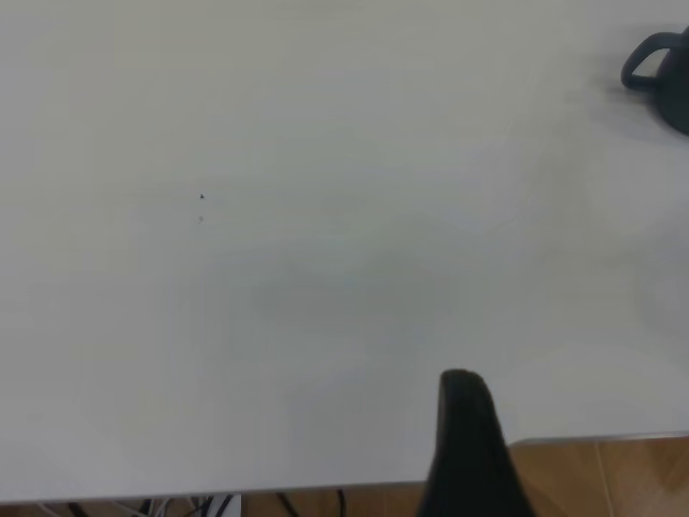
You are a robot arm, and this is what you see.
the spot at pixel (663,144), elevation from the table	0.0 centimeters
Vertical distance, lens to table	47.5 centimeters
